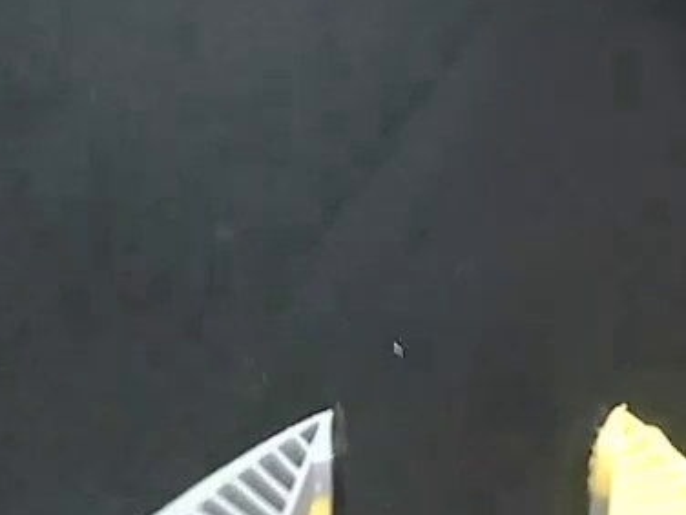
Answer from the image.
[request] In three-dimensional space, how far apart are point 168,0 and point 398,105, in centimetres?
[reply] Around 7.6 cm.
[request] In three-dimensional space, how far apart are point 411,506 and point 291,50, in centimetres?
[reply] Around 14.8 cm.
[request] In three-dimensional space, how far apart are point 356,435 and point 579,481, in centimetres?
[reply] Around 7.8 cm.
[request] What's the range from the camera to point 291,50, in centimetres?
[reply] Looks like 25.3 cm.
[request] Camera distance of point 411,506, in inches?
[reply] I'd estimate 10.5 in.
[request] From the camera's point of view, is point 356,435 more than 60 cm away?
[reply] No.
